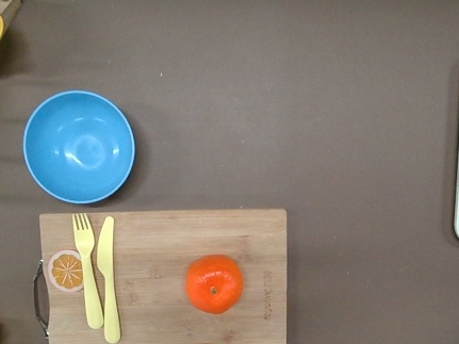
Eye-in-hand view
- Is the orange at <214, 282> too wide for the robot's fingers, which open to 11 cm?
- No
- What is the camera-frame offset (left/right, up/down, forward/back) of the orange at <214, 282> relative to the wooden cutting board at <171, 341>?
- Right: 6.0 cm, up: 9.0 cm, back: 7.1 cm
